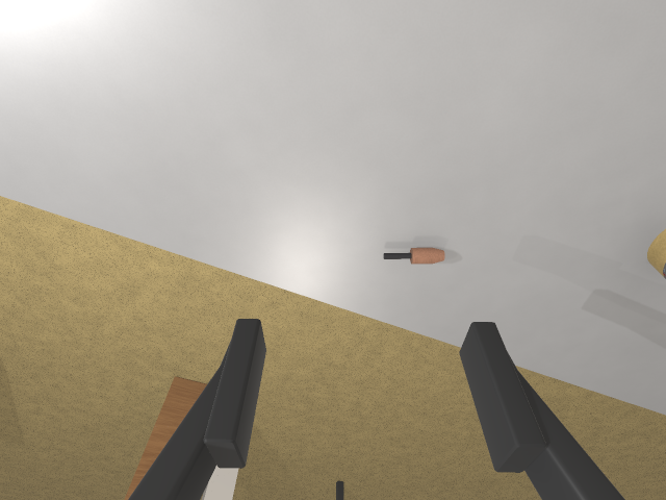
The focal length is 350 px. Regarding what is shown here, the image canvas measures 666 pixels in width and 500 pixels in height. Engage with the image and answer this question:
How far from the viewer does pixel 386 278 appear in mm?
250

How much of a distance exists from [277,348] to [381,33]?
1384 mm

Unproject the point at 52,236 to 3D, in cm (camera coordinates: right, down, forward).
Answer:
(-86.6, -4.0, 108.9)

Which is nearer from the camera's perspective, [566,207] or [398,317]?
[566,207]

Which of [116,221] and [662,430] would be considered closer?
[116,221]

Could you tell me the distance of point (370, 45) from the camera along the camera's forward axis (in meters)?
0.16

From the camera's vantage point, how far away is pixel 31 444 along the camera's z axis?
6.862 ft

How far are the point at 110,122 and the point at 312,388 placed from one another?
1.59 m

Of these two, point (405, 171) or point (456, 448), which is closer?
point (405, 171)

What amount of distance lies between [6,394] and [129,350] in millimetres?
841

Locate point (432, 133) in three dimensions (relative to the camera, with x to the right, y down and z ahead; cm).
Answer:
(5.2, -6.0, 18.3)

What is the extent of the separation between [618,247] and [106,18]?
309 mm

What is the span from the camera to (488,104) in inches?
6.83

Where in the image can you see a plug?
[418, 255]

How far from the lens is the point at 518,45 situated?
15.7 cm

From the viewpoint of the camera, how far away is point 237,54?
0.533 ft

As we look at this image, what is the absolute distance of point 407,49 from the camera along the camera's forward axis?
15.9cm

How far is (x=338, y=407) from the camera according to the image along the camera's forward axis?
172.0 cm
